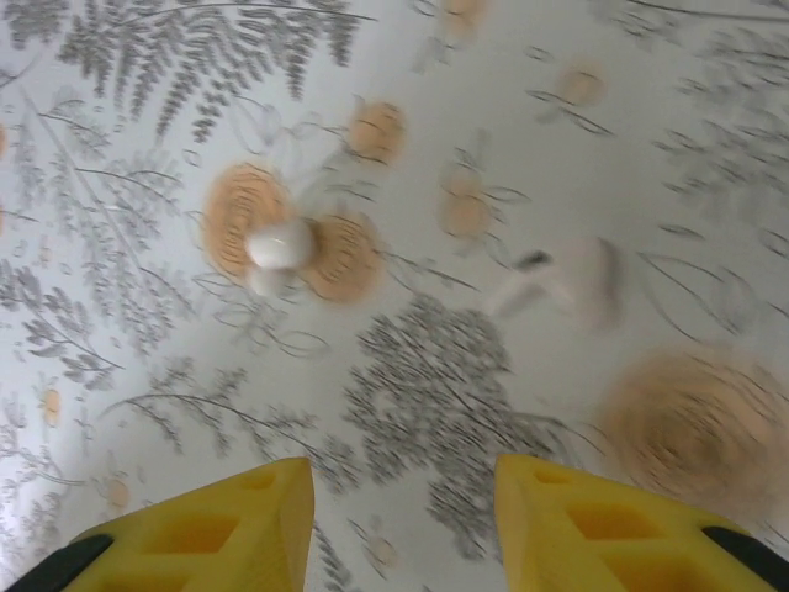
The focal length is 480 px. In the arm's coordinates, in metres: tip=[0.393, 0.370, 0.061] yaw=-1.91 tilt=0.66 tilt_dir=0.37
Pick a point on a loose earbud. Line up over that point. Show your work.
Loose earbud: pixel (282, 244)
Where the gripper would land: (474, 430)
Error right in the picture ≈ -0.054 m
Error up in the picture ≈ 0.053 m
Picture right, in the arm's axes = (cos(yaw), sin(yaw)) = (cos(-1.91), sin(-1.91)) = (-0.333, -0.943)
Picture up, in the arm's axes = (-sin(yaw), cos(yaw)) = (0.943, -0.333)
Move = error right · picture right + error up · picture up = -0.054 · (-0.333, -0.943) + 0.053 · (0.943, -0.333) = (0.068, 0.033) m
Target = tip + move = (0.393, 0.370) + (0.068, 0.033) = (0.461, 0.403) m
Length of the move = √(0.068² + 0.033²) = 0.076 m
Lined up to begin with (within 0.02 m)? 0.076 ≥ 0.02, so no
